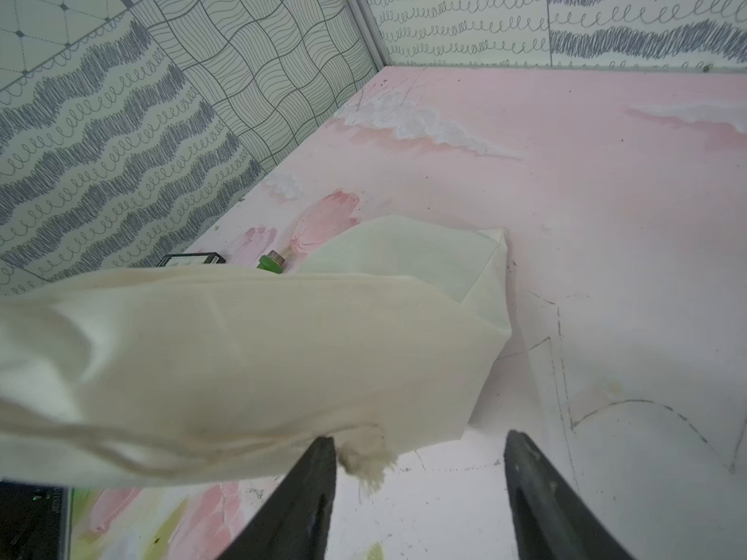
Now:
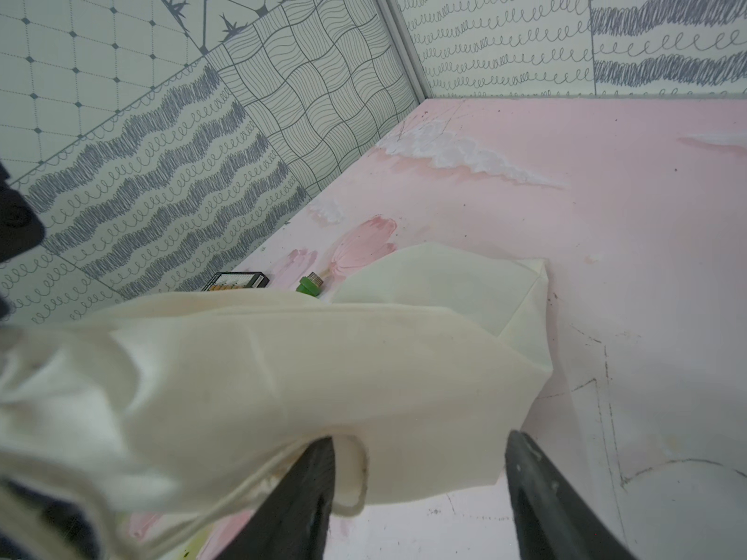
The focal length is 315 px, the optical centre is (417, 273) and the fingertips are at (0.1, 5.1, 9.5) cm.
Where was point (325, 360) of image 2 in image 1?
[289, 330]
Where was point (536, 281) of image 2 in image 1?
[495, 250]
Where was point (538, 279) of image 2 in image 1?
[498, 247]
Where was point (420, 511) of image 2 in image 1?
[392, 471]
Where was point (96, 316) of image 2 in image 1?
[33, 292]
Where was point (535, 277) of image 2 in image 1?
[495, 246]
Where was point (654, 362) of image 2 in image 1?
[599, 318]
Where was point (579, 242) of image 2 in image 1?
[535, 211]
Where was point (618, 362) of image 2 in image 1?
[569, 321]
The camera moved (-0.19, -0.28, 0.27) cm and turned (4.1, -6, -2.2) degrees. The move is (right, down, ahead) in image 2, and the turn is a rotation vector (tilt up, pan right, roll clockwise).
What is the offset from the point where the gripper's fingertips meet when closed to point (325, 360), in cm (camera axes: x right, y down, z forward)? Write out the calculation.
Match in image 1: (289, 330)
Lens distortion: small, but non-square pixels can throw off triangulation
Depth by eye ≈ 9.1 cm
Right of the camera ≈ -2.7 cm
Down from the camera ≈ 2.3 cm
Offset = (right, down, depth) − fingertips = (-2.7, 2.3, 9.1) − (0.1, 5.1, 9.5) = (-2.8, -2.8, -0.4) cm
Between the fingers? no
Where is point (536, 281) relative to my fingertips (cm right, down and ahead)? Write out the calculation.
Match in image 1: (495, 250)
Lens distortion: small
Corrected for the turn = (495, 250) rotated by (-4.1, 6, 2.2) degrees = (531, 276)
Shift in x = 531 − 536 = -5 px, too small to triangulate
Depth by eye ≈ 26.0 cm
Right of the camera = (x − centre x) × depth / focal length = (536 − 417) × 26.0 / 315 = 9.8 cm
Down from the camera = (y − centre y) × depth / focal length = (281 − 273) × 26.0 / 315 = 0.7 cm
Offset = (right, down, depth) − fingertips = (9.8, 0.7, 26.0) − (0.1, 5.1, 9.5) = (9.7, -4.4, 16.5) cm
Between the fingers? no
